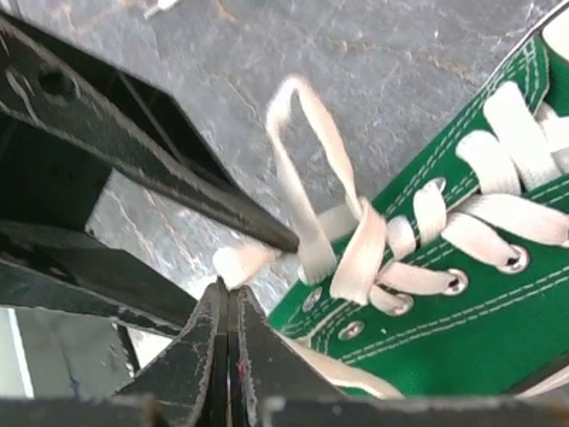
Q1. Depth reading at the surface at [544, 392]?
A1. 18.2 centimetres

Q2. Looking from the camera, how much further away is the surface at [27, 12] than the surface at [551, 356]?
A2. 36.9 centimetres

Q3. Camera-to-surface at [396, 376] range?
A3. 18.9 centimetres

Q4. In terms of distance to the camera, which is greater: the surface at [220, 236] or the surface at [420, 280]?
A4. the surface at [220, 236]

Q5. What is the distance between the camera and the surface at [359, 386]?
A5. 18.1 centimetres

